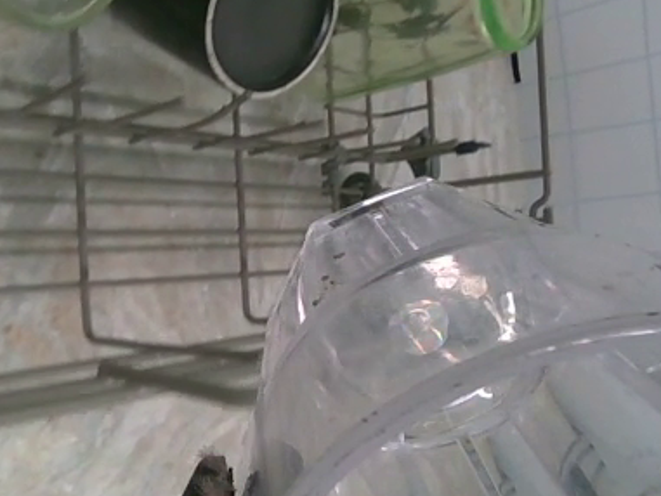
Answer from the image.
sensor-to-spot at (509, 205) distance: 753 mm
which nearer the spot at (163, 333) vs the spot at (33, 6): The spot at (33, 6)
how much farther the spot at (660, 137) is than the spot at (195, 243): 340 mm
the spot at (191, 392) z distance from camera: 404 mm
distance camera to the spot at (196, 403): 416 mm
